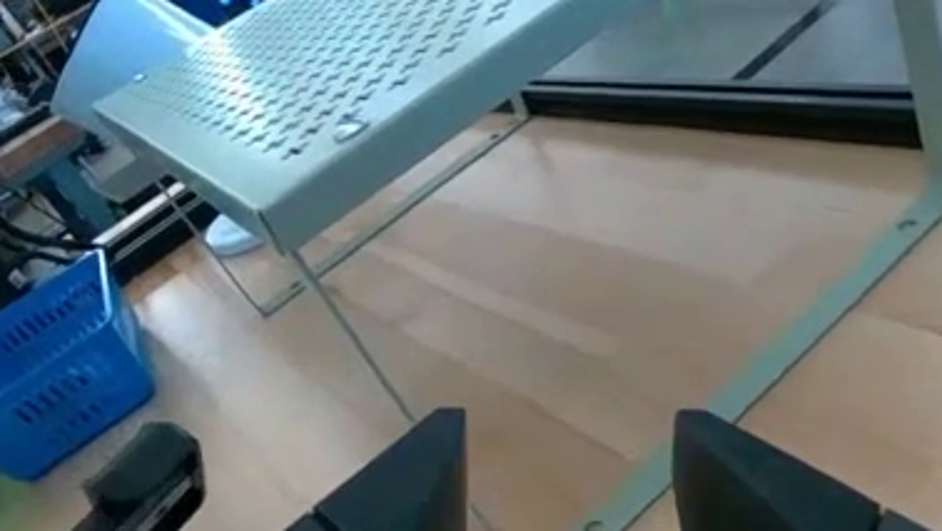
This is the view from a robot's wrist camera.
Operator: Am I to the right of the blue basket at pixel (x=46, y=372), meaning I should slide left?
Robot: Yes
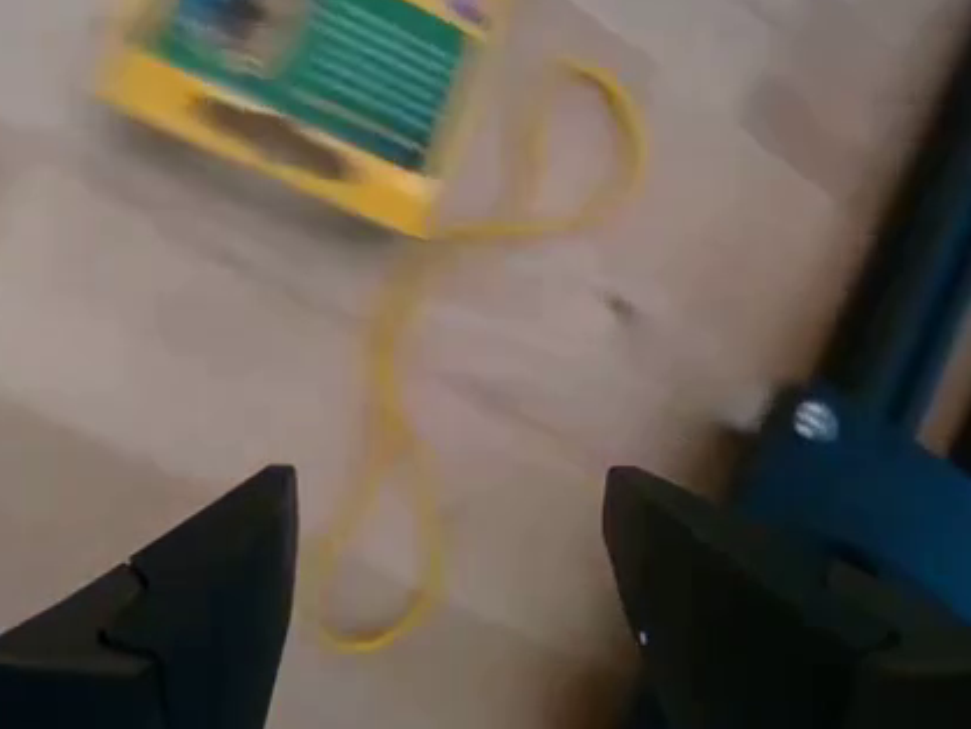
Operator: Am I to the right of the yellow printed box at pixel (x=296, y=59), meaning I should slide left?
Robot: Yes
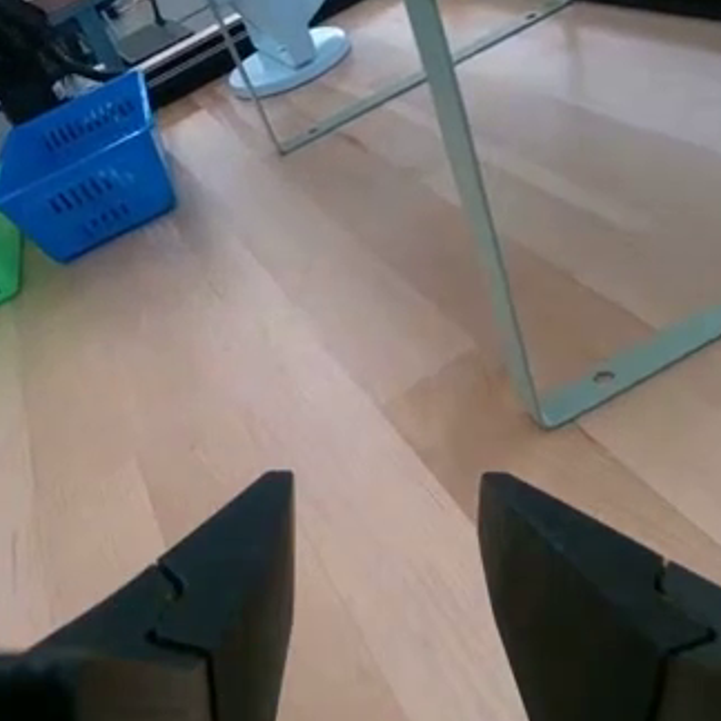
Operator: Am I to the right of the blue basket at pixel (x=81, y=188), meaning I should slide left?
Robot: Yes
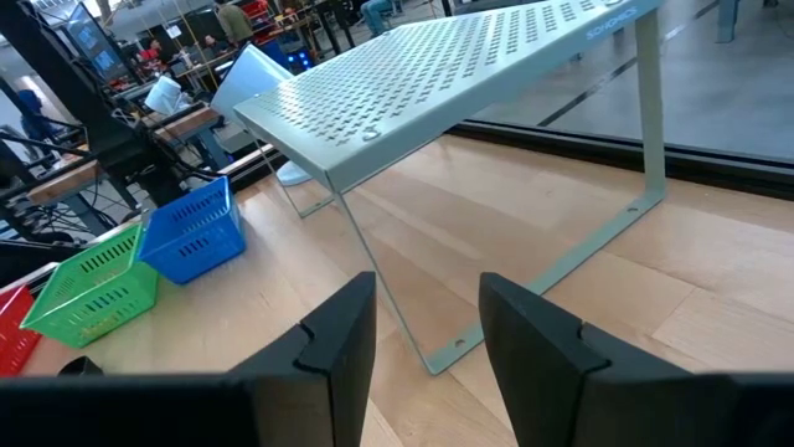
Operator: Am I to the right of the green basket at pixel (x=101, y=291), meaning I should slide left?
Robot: Yes
